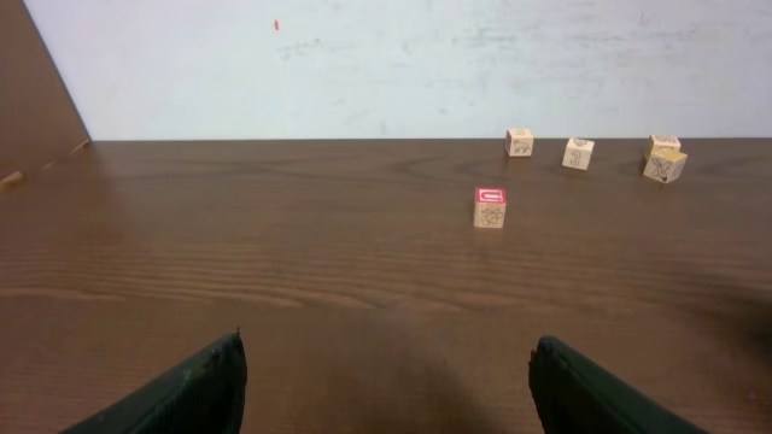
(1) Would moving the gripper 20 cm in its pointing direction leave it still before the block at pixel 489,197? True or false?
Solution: True.
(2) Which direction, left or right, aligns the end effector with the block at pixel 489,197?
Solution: right
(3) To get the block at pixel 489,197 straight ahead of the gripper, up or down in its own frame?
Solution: Down.
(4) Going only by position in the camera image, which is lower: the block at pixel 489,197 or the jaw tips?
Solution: The jaw tips.
